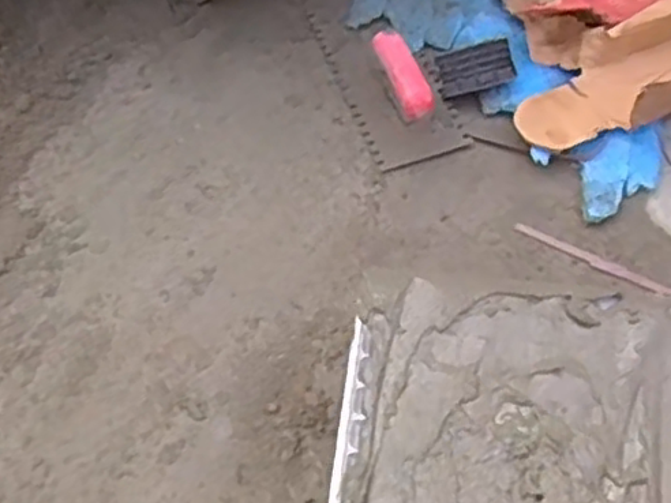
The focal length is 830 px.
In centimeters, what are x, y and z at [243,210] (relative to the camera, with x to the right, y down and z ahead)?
(-9.5, -4.2, 86.5)

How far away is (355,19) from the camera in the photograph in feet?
3.301

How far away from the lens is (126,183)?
90.0 cm

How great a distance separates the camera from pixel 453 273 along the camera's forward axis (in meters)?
0.814

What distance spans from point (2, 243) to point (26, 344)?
0.129 m

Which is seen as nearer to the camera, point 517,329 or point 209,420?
point 517,329

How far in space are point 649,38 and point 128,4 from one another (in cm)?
63.9

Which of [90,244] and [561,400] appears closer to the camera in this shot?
[561,400]

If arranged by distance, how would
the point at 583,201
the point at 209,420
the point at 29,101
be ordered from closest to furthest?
the point at 209,420, the point at 583,201, the point at 29,101

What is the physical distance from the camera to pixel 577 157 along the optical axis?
86.7cm

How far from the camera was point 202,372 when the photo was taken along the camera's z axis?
2.530 feet

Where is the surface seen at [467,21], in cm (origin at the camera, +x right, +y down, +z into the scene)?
(15.6, -27.4, 98.0)

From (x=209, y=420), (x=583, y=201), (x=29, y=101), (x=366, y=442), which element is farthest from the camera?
(x=29, y=101)

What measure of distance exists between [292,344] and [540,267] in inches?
9.97

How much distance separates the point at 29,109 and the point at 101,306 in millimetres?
293

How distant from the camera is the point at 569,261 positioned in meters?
0.808

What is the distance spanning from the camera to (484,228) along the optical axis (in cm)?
83.9

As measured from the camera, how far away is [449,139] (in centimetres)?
90.4

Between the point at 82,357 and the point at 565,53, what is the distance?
600 millimetres

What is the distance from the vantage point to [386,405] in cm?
60.2

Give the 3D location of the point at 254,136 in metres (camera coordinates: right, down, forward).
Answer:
(-0.089, -0.126, 0.920)

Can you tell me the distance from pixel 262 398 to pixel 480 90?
42.6cm
